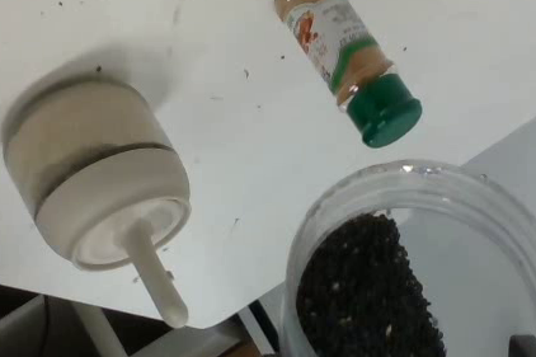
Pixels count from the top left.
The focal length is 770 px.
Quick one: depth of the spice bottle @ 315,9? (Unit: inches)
The camera is 16.5 in from the spice bottle @ 315,9.
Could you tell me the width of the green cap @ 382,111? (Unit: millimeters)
Just about 32 mm.
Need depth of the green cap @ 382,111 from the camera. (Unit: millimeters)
The depth is 399 mm.
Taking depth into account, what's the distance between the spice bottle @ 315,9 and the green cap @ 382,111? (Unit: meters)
The distance is about 0.071 m.
